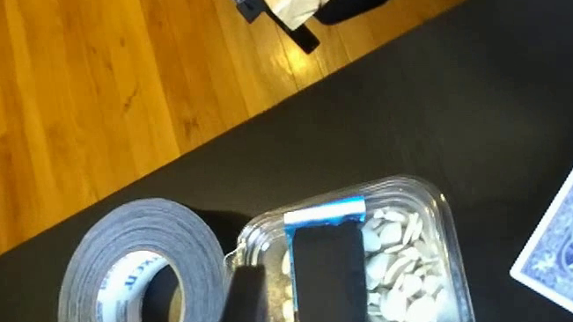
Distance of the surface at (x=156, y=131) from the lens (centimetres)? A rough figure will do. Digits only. 183
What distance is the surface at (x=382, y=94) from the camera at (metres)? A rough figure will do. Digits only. 0.47
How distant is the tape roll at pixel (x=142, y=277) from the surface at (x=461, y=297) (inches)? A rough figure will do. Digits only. 10
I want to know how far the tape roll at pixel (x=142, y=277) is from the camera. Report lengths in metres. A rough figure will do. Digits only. 0.52
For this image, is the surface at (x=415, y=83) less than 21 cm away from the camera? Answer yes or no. no
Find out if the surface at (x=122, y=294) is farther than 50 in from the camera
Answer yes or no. no
